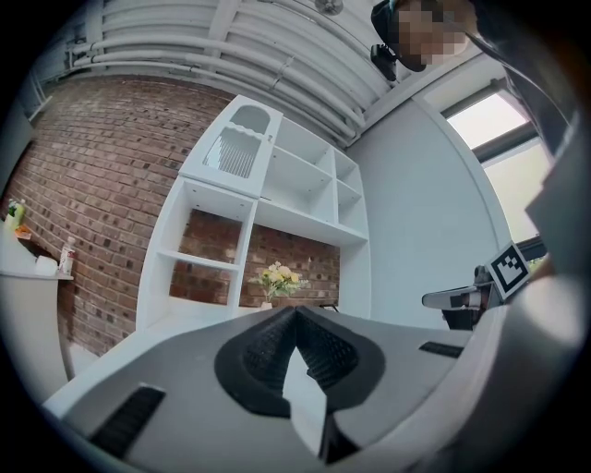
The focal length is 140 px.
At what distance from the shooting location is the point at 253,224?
78.2cm

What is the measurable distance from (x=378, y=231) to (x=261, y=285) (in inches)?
39.70

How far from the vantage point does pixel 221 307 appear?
526 millimetres

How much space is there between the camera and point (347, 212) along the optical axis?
97.7cm

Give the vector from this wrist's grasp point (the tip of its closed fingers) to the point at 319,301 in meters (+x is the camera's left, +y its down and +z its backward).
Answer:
(-0.157, 0.406, -0.774)

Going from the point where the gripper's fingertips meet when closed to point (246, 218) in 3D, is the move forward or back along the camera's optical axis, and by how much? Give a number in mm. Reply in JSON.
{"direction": "forward", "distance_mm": 465}

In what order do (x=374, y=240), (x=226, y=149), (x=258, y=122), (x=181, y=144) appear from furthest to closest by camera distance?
(x=374, y=240)
(x=181, y=144)
(x=258, y=122)
(x=226, y=149)

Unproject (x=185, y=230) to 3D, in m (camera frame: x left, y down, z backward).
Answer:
(0.542, -0.018, -0.585)

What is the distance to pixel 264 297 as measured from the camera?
711mm

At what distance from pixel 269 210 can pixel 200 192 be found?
271mm

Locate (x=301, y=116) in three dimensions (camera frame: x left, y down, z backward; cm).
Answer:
(-7.3, -126.9, -124.1)

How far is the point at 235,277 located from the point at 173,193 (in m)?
0.341

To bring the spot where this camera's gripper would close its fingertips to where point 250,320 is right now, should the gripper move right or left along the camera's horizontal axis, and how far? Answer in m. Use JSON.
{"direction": "left", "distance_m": 0.036}

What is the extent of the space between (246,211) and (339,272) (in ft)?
2.760

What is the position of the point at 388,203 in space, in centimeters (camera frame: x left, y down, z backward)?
(-80.5, -26.3, -105.4)

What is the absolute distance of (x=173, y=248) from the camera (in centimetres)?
42.3

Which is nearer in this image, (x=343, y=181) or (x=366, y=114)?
(x=343, y=181)

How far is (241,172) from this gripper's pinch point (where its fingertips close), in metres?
0.505

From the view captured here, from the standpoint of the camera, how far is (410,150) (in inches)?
36.41

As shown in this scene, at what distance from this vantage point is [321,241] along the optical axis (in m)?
0.902

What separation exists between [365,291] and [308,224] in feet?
1.665

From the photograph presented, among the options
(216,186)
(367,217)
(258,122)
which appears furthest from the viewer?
(367,217)

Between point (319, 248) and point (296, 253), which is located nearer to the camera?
point (296, 253)

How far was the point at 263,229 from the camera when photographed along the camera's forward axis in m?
0.808

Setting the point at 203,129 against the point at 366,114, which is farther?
the point at 366,114

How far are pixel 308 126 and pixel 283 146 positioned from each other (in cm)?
80.6

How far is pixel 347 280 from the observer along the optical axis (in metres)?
0.852
